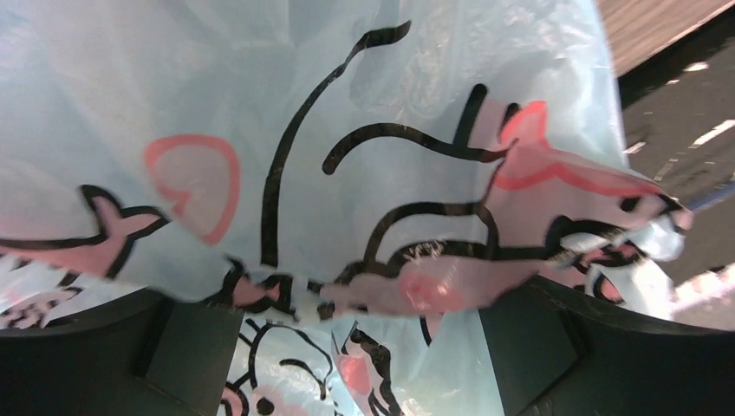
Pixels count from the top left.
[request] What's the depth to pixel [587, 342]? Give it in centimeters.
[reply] 7.3 cm.
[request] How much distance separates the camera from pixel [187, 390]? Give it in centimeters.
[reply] 9.7 cm.
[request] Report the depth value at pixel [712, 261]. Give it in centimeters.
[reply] 16.9 cm.
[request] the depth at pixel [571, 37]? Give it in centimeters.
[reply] 11.0 cm.
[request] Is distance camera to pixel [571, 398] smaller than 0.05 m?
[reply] No.
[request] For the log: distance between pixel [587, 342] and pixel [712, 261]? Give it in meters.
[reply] 0.149 m.
